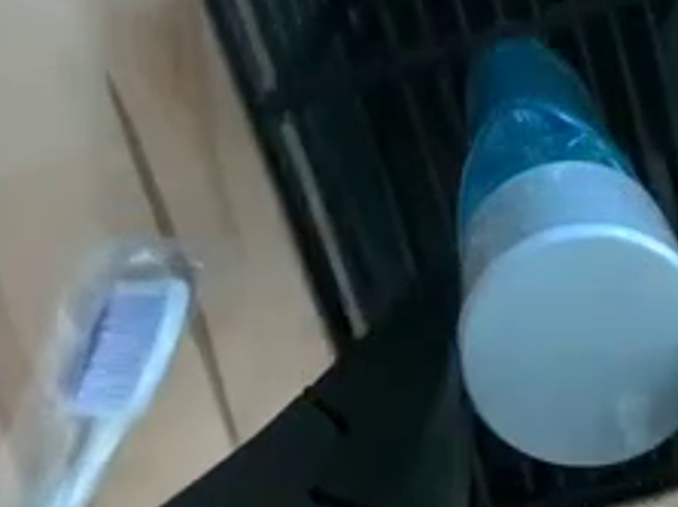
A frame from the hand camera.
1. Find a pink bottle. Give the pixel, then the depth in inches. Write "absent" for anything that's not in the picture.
absent
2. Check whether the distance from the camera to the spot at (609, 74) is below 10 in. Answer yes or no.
Yes.
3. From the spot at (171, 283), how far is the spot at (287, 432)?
5.4 in.
